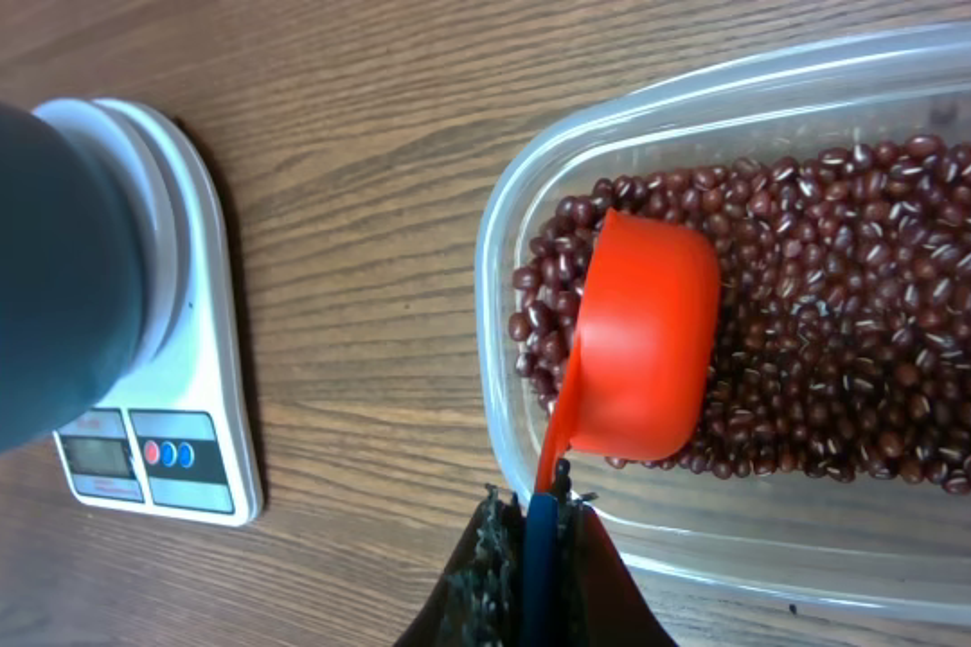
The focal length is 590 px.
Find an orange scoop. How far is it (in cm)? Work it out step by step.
Position in the image: (624, 414)
Opposite edges: (614, 455), (673, 226)
Apparent size = √((673 − 614)² + (455 − 226)²) = 236 px
Physical size ≈ 5.7 cm
Distance = focal length × physical size / apparent size = 590 × 5.7 / 236 = 14.2 cm
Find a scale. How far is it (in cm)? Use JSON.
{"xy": [157, 455], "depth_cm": 30.6}
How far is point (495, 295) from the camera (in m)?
0.153
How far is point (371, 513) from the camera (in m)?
0.273
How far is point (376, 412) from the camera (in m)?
0.267
